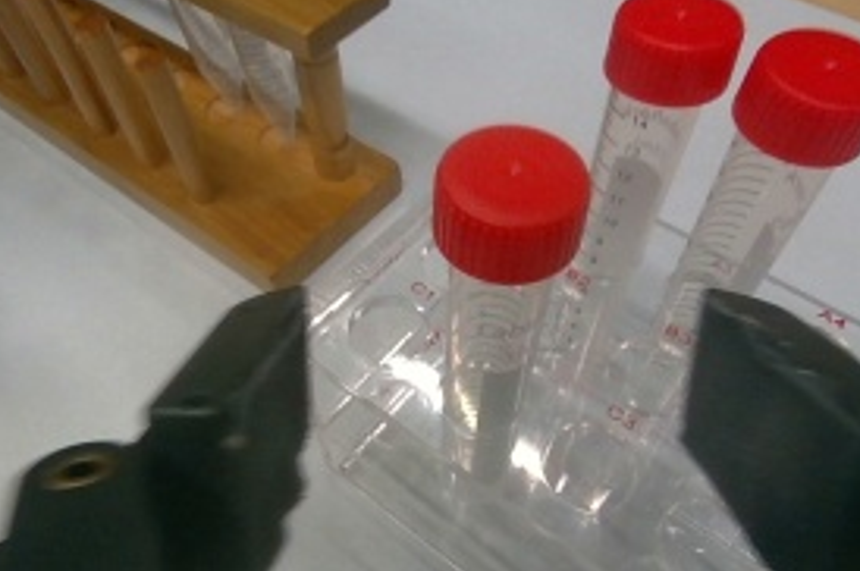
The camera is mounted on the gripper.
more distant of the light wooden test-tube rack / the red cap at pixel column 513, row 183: the light wooden test-tube rack
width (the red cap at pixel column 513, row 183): 1.9 cm
